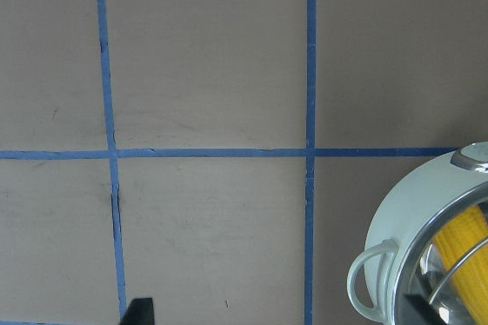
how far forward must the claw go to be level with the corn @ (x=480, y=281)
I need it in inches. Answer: 8.1in
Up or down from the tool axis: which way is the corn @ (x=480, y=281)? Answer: down
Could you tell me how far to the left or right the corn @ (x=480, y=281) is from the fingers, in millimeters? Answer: 210mm right
